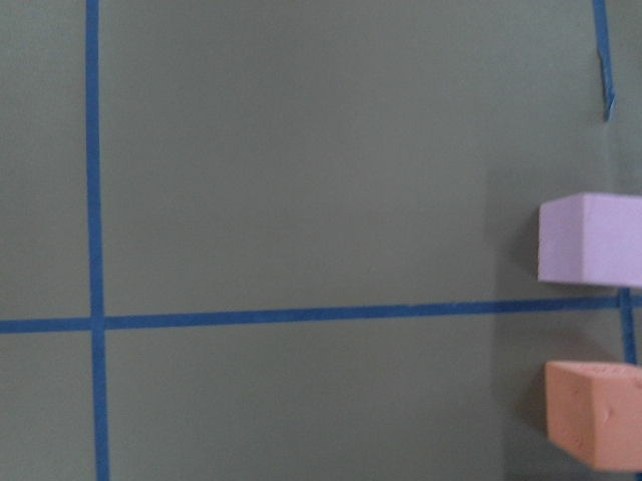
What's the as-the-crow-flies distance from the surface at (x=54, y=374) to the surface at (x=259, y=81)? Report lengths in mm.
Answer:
It comes to 273 mm.
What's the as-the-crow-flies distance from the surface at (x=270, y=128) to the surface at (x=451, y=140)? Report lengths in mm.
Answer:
It comes to 143 mm.
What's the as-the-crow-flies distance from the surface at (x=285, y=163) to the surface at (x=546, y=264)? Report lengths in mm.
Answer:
It comes to 212 mm.
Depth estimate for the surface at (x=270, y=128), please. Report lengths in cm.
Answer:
Somewhere near 36.4 cm.
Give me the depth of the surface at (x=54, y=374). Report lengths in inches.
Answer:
The depth is 13.8 in.
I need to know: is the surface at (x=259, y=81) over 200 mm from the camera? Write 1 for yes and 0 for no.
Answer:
1
